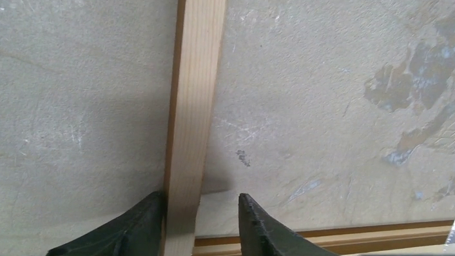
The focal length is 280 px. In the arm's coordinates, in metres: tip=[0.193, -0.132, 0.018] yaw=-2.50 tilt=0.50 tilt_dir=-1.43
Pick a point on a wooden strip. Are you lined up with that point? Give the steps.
Wooden strip: pixel (200, 8)
Spot straight below the gripper: (198, 191)
Offset right in the picture ≈ -0.002 m
Offset up in the picture ≈ 0.090 m
Picture right, in the arm's axes = (cos(yaw), sin(yaw)) = (cos(-2.50), sin(-2.50)) = (-0.801, -0.598)
Picture up, in the arm's axes = (-sin(yaw), cos(yaw)) = (0.598, -0.801)
Move = offset right × picture right + offset up × picture up = -0.002 × (-0.801, -0.598) + 0.090 × (0.598, -0.801) = (0.055, -0.071) m
New position = tip + move = (0.193, -0.132) + (0.055, -0.071) = (0.248, -0.203) m
Distance to move = √(0.055² + (-0.071)²) = 0.090 m
Lined up (within 0.02 m)? 0.090 ≥ 0.02, so no
